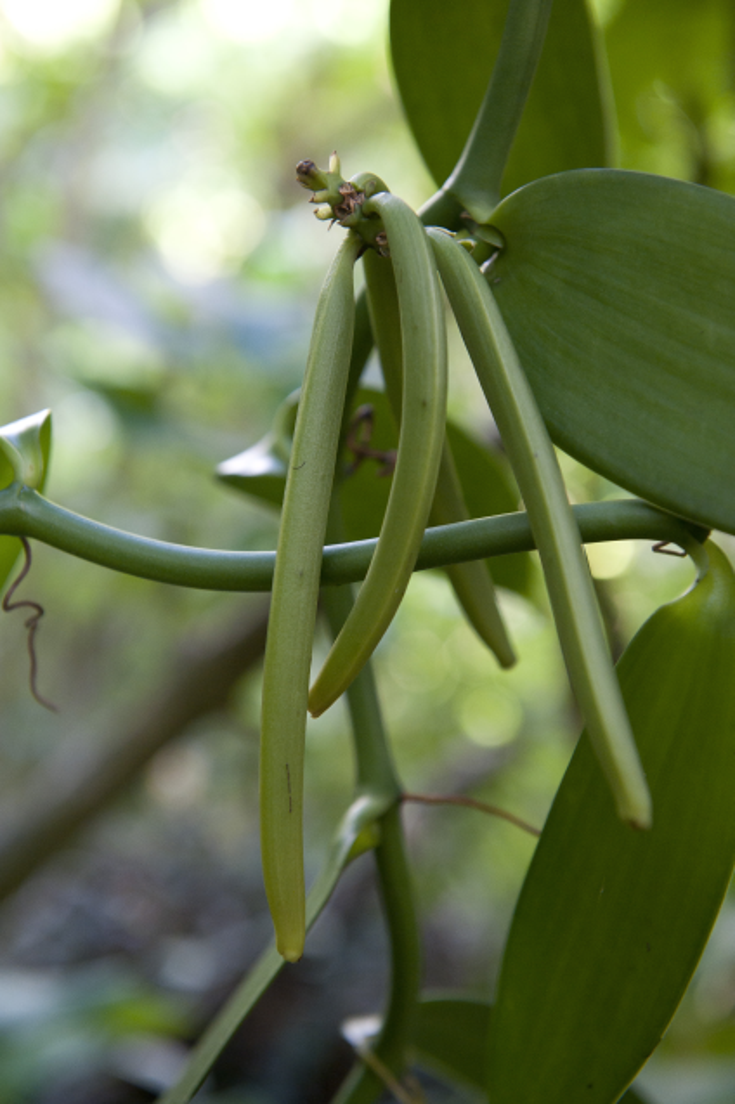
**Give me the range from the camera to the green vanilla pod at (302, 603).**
about 23.7 cm

